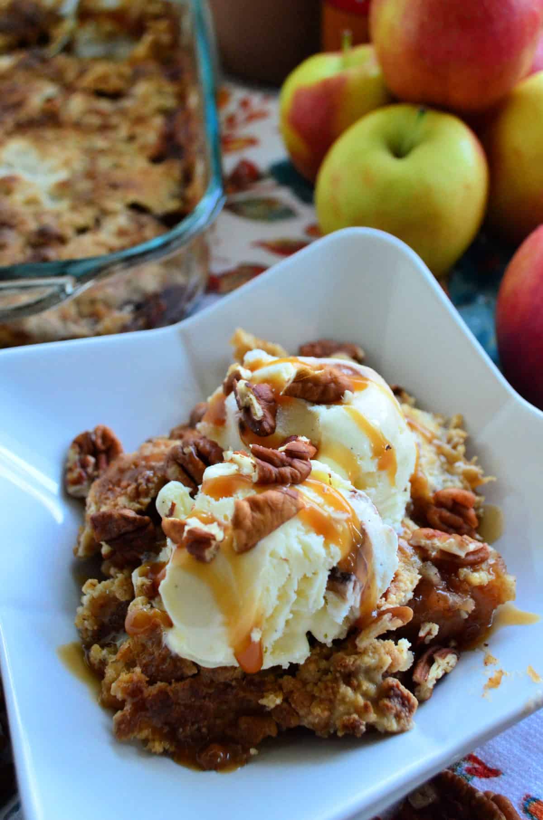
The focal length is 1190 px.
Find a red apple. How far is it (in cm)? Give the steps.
Location: (328, 102)
Endpoints: (288, 153), (371, 45)
Span in the image = √((371 - 288)² + (153 - 45)²) = 136 px
Physical span ≈ 6.2 cm
Depth = focal length × physical span / span in the image = 1190 × 6.2 / 136 = 54.2 cm
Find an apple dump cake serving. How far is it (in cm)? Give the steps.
Location: (282, 557)
Endpoints: (92, 668), (463, 452)
Span in the image = √((463 - 92)² + (668 - 452)²) = 429 px
Physical span ≈ 11.7 cm
Depth = focal length × physical span / span in the image = 1190 × 11.7 / 429 = 32.5 cm
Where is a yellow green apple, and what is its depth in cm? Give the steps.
Location: (407, 181)
Endpoints: (325, 158), (486, 202)
Span in the image = √((486 - 325)² + (202 - 158)²) = 167 px
Physical span ≈ 6.8 cm
Depth = focal length × physical span / span in the image = 1190 × 6.8 / 167 = 48.5 cm
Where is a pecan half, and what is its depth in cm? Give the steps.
Location: (450, 547)
Endpoints: (410, 538), (488, 556)
Span in the image = √((488 - 410)² + (556 - 538)²) = 80 px
Physical span ≈ 2.3 cm
Depth = focal length × physical span / span in the image = 1190 × 2.3 / 80 = 34.2 cm
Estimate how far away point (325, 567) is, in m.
0.31
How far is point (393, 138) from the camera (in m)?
0.49
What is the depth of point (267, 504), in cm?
30.4
